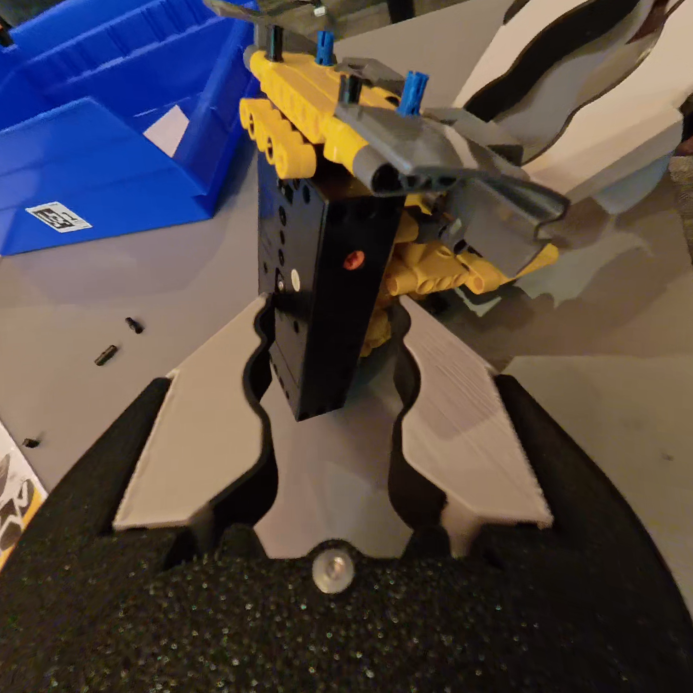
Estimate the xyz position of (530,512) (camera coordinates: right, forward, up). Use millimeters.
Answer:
(31, 65, -28)

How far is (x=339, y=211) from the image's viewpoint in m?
0.095

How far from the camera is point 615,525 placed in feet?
0.210

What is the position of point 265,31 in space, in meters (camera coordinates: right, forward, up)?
(-0.025, 0.109, 0.096)

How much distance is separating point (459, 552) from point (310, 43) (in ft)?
0.483

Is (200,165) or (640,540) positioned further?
(200,165)

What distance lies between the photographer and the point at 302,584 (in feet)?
0.169

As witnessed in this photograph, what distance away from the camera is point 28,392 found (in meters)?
0.258

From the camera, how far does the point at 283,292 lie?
13.6 centimetres

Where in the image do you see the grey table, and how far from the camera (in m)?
[61,323], 0.283 m

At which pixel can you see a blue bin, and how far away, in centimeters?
(52,132), 20.4 centimeters

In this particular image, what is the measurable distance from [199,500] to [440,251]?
11.4 centimetres

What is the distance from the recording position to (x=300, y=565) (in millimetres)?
55

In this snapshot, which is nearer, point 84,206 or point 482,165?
point 482,165

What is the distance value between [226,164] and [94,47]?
0.226 meters

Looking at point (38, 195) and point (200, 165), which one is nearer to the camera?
point (200, 165)

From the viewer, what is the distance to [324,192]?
0.307 feet

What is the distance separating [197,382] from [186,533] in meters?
0.037

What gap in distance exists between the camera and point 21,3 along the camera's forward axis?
3.729ft
